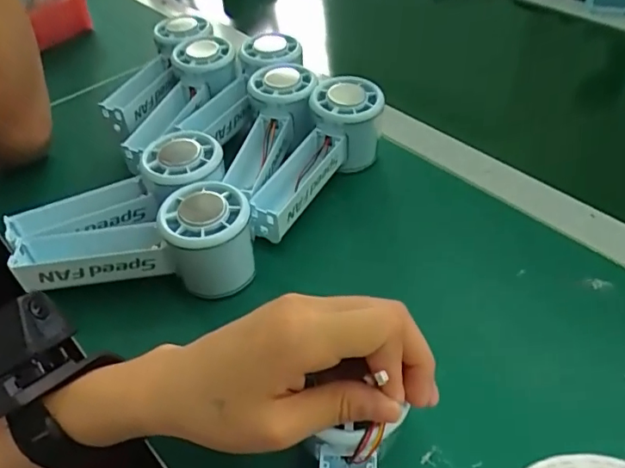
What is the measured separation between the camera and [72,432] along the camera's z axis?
24.9 centimetres

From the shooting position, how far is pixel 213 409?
0.698 feet

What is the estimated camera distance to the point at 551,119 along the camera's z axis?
3.272ft

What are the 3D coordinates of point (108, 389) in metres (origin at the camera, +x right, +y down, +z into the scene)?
(-0.100, 0.077, 0.256)

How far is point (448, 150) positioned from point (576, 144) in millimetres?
777

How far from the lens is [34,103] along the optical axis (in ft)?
1.36

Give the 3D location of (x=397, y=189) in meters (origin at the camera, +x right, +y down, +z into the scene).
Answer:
(0.075, -0.039, 0.458)

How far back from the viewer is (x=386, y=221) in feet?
1.61

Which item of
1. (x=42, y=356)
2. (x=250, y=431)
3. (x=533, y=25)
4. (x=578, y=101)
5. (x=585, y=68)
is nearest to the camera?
(x=250, y=431)

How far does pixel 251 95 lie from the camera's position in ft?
1.44

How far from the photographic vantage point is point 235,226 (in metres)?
0.33

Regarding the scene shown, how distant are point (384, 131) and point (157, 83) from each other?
0.21 metres

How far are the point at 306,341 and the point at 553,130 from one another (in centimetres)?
99.2

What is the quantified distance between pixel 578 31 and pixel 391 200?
0.48 metres

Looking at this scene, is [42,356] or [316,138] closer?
[42,356]

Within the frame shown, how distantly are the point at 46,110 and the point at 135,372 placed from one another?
28.0 centimetres

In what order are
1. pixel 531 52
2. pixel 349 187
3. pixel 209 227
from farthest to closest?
pixel 531 52 > pixel 349 187 > pixel 209 227

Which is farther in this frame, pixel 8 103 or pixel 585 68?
pixel 585 68

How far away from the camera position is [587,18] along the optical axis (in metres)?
0.70

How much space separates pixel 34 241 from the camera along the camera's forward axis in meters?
0.34

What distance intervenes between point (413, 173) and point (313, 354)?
27.7 centimetres

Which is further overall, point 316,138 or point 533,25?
point 533,25

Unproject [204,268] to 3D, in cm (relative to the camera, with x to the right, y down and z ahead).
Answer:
(-6.9, 2.2, 33.1)
